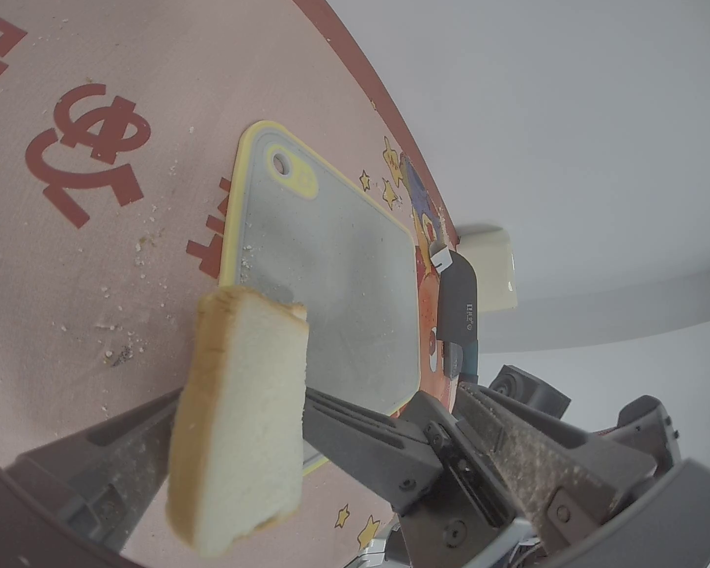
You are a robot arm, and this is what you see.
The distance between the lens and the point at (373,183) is 24.9 centimetres.
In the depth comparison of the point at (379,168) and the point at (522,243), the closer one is the point at (379,168).
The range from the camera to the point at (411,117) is 40.8 centimetres.
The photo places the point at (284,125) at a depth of 13.8 centimetres.
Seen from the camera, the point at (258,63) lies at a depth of 11.9 centimetres.
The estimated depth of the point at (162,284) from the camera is 7.5 centimetres.
